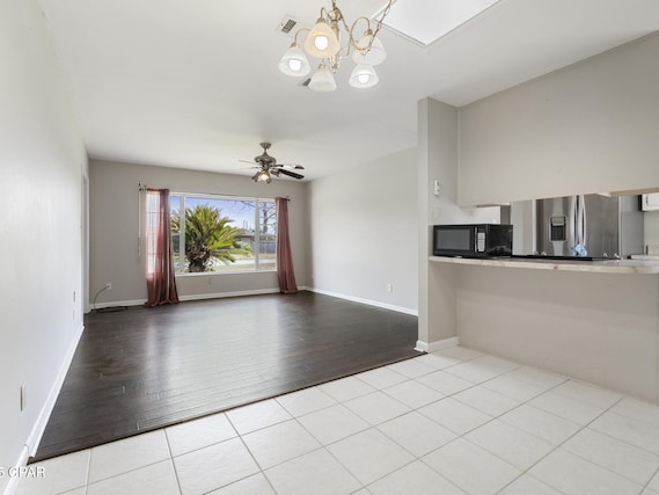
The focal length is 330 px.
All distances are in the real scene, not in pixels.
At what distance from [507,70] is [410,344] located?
9.08 ft

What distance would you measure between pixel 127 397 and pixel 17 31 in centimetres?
232

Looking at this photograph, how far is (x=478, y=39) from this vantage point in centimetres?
238

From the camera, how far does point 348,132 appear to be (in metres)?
4.45

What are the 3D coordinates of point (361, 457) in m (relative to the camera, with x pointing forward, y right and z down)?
(1.76, 0.17, 1.11)

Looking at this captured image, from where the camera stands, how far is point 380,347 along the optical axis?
11.7ft

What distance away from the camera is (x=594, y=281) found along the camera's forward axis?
2.60 meters

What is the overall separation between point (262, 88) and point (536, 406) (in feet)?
11.3

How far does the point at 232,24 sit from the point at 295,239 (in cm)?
573

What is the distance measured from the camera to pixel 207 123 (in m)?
4.04

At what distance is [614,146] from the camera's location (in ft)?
8.17

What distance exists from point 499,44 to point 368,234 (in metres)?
3.86

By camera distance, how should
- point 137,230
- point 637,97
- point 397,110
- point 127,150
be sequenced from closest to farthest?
point 637,97, point 397,110, point 127,150, point 137,230

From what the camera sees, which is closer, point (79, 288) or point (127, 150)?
point (79, 288)

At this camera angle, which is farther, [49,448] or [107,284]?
[107,284]

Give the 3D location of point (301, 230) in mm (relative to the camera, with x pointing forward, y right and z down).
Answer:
(7909, -653, -413)

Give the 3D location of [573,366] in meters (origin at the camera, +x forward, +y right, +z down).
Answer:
(2.72, 2.02, 0.98)

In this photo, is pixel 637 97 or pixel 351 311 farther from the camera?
pixel 351 311

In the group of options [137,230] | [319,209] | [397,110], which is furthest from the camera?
[319,209]

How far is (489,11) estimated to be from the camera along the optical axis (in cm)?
207

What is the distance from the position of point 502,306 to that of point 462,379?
0.92 metres

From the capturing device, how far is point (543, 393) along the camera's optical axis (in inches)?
97.0

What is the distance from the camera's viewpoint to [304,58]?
1.88m
